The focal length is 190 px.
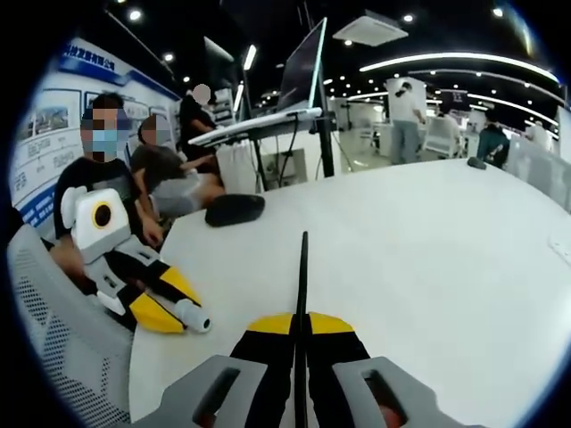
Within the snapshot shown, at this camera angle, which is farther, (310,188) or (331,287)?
(310,188)

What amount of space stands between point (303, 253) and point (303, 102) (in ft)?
1.105

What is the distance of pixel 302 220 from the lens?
0.261m

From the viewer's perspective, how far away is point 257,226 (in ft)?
0.859

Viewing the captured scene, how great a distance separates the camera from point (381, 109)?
13.682 feet

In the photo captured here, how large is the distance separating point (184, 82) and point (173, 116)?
84.9cm

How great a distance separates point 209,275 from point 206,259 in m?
0.031

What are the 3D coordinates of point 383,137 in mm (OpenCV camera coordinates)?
(1925, -1771, 3415)

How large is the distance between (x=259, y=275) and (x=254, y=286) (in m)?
0.014

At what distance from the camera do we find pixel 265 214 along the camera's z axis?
0.293m

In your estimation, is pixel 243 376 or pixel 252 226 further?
pixel 252 226

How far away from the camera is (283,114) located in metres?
0.317

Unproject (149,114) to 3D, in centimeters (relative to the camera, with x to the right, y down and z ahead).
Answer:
(-249.5, -185.4, 217.7)

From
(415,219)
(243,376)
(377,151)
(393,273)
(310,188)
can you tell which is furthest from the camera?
(377,151)

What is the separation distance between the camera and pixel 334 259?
7.21 inches

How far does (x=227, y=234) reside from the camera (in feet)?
0.829

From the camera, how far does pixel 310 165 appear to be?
2.014 meters

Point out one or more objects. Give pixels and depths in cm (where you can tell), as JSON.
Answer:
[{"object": "cable", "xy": [302, 259]}, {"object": "gland", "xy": [198, 320], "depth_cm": 11.0}]
